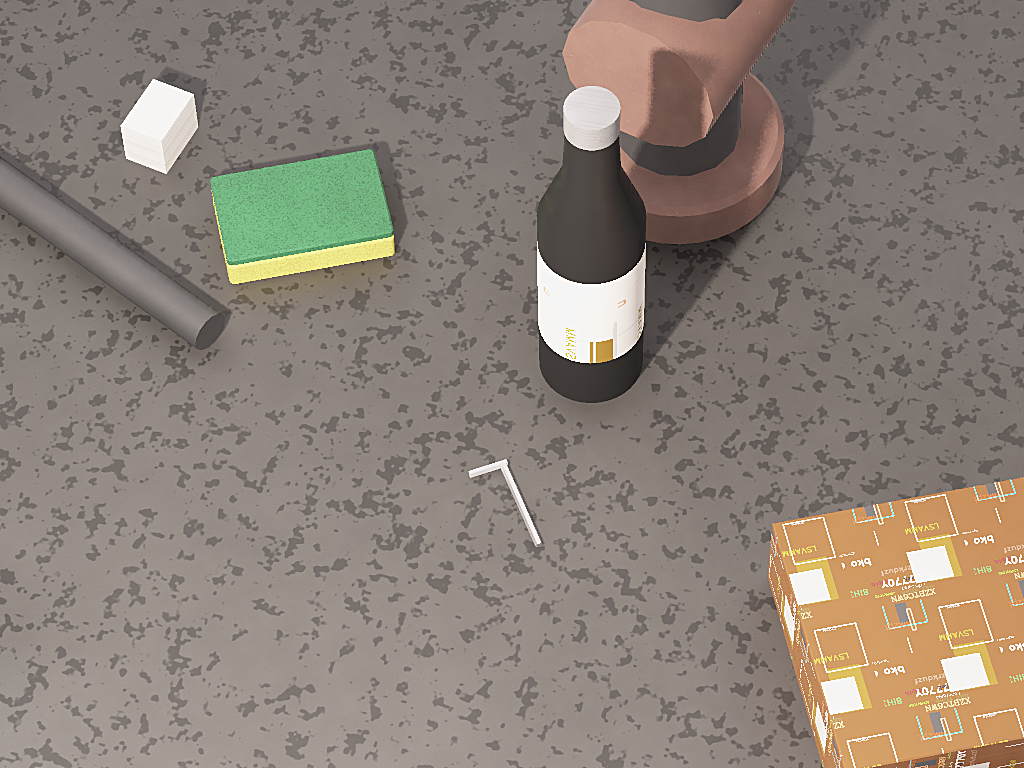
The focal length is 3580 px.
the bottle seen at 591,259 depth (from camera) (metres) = 1.94
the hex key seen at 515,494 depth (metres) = 2.02
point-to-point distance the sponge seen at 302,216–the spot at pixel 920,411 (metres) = 0.38
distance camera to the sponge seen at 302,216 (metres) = 2.11
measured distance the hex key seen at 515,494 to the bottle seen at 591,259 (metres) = 0.15
